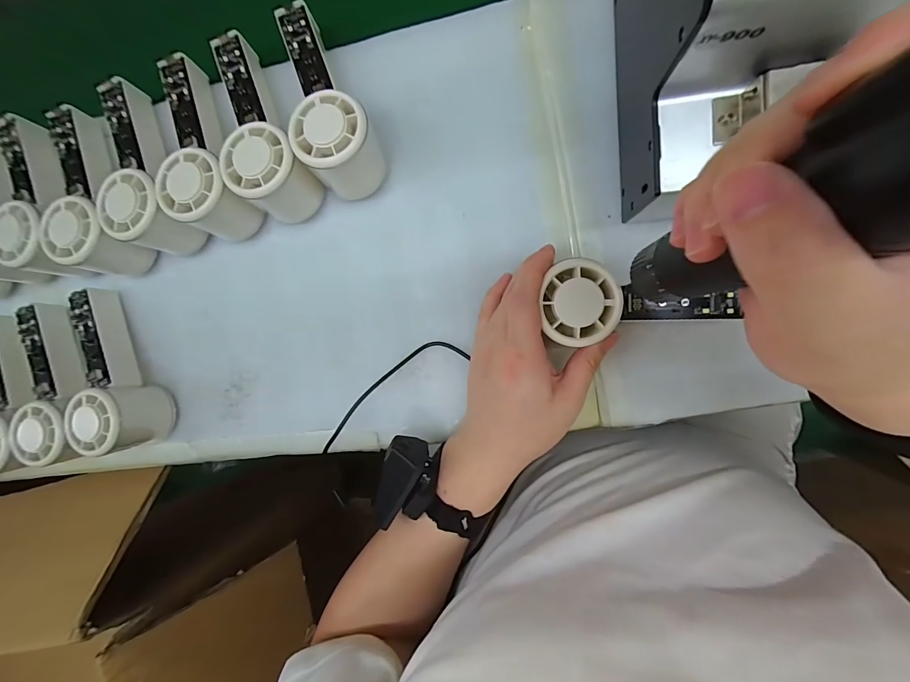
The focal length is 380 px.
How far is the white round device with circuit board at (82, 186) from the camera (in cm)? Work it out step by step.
Edges: (59, 105), (137, 276)
Actual size ~ 16.3 cm
Size in pixels = sqrt((137 - 59)**2 + (276 - 105)**2) = 188 px
Depth = focal length * actual size / size in pixels = 380 * 16.3 / 188 = 32.9 cm
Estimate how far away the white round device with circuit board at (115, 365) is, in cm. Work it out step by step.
Edges: (103, 289), (103, 456)
Actual size ~ 14.6 cm
Size in pixels = 456 - 289 = 167 px
Depth = focal length * actual size / size in pixels = 380 * 14.6 / 167 = 33.2 cm
